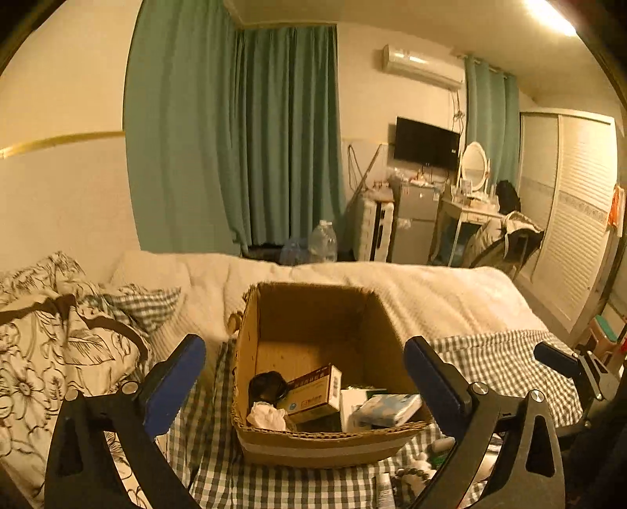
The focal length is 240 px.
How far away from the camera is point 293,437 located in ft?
0.639

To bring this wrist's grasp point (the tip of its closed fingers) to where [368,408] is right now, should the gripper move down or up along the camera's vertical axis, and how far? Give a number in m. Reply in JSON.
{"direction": "down", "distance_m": 0.146}

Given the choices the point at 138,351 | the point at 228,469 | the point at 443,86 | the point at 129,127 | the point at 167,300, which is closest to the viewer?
the point at 228,469

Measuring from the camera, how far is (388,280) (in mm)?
625

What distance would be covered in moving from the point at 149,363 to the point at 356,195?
7.325 ft

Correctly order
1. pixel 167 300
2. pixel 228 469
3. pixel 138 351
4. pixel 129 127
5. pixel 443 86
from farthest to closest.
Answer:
pixel 443 86 > pixel 129 127 > pixel 167 300 > pixel 138 351 > pixel 228 469

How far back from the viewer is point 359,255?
208.2 cm

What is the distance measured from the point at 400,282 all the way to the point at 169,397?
0.621 m

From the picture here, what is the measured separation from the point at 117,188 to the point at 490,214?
2689 millimetres

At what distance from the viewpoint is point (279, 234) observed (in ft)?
8.162

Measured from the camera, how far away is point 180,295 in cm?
57.6

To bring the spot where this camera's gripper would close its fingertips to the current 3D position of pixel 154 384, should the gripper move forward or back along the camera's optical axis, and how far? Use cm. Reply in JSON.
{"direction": "back", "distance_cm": 6.3}

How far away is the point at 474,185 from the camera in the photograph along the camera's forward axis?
6.537 ft

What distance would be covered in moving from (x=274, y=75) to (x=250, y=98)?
13.08 inches

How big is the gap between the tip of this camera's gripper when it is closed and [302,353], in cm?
36.0

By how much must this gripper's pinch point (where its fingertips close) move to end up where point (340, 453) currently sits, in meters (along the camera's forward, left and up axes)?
(0.085, -0.042, -0.178)

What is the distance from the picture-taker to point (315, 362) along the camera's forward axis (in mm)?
449

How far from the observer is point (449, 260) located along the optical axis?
2051 mm

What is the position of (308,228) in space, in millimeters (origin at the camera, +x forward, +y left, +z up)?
(2420, -48, 401)

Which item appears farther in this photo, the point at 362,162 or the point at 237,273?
the point at 362,162

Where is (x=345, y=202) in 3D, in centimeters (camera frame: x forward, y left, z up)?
(225.6, -39.9, 64.3)

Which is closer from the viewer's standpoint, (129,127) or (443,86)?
(129,127)

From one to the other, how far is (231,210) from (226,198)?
13.3 cm

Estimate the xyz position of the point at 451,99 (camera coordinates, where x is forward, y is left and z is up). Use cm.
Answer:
(168.9, -153.2, 175.8)

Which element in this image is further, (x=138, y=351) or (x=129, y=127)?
(x=129, y=127)

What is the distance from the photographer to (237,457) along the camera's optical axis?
0.856ft

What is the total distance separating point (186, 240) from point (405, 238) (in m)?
1.739
